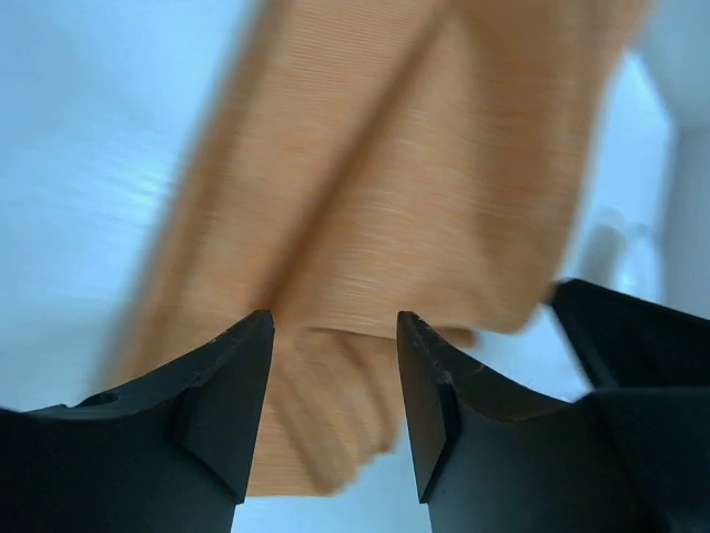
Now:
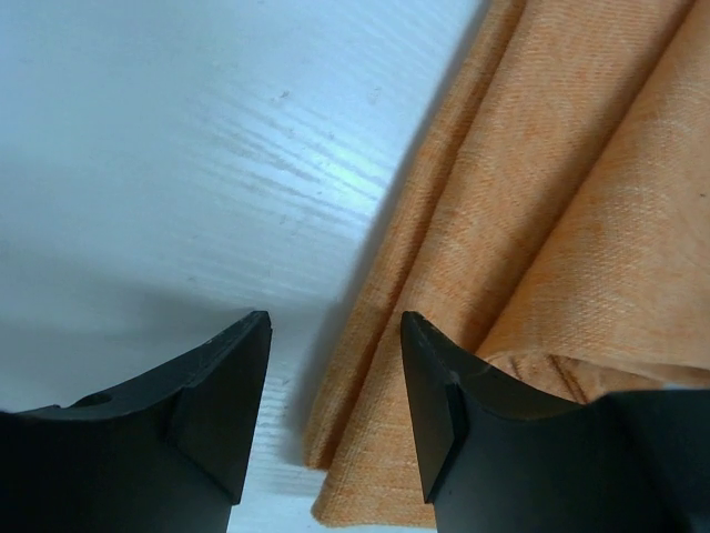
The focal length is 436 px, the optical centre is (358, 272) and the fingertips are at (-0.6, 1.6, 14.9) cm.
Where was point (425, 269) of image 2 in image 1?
[200, 266]
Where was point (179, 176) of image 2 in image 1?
out of view
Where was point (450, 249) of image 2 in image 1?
[223, 248]
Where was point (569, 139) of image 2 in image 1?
[324, 153]
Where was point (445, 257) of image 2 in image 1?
[219, 255]
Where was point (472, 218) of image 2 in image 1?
[241, 221]
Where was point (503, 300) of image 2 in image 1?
[278, 288]
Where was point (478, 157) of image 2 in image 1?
[243, 170]
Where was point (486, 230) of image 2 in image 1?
[256, 230]
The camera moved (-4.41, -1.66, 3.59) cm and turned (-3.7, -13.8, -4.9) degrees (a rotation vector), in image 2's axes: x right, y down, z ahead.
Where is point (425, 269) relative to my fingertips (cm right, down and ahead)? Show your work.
Match in image 1: (200, 266)
Lens distortion: small
With the camera's turn undone = (200, 266) rotated by (3.7, 13.8, 4.9) degrees = (313, 230)
Disparity in x = 313 - 425 = -112 px
Pixels from centre = 313 - 358 = -45 px
Depth = (focal length * move right - pixels from centre * move ahead) / disparity = (436 * (-4.41) - (-45) * 3.59) / (-112) = (-1922.76 - (-161.55)) / (-112) = -1761.21 / (-112) = 15.7 cm
Right of the camera = (x - centre x) * depth / focal length = (425 - 358) * 15.7 / 436 = 2.4 cm
Down from the camera = (y - centre y) * depth / focal length = (269 - 272) * 15.7 / 436 = -0.1 cm
Offset = (right, down, depth) - fingertips = (2.4, -0.1, 15.7) - (-0.6, 1.6, 14.9) = (3.0, -1.7, 0.8) cm
Between the fingers? no
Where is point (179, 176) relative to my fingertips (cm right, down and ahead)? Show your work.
Match in image 1: out of view, so can't triangulate
Depth ~ 13.0 cm
Right of the camera = (x - centre x) * depth / focal length = (179 - 358) * 13.0 / 436 = -5.3 cm
Down from the camera = (y - centre y) * depth / focal length = (176 - 272) * 13.0 / 436 = -2.9 cm
Offset = (right, down, depth) - fingertips = (-5.3, -2.9, 13.0) - (-0.6, 1.6, 14.9) = (-4.7, -4.5, -1.9) cm
Between the fingers? no
